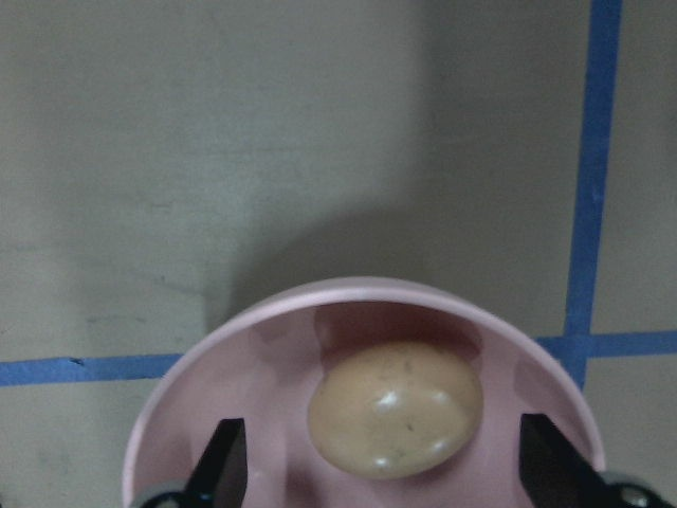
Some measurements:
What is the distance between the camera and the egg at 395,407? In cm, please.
15.9cm
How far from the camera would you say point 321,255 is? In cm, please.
17.4cm
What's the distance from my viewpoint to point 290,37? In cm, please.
15.4cm
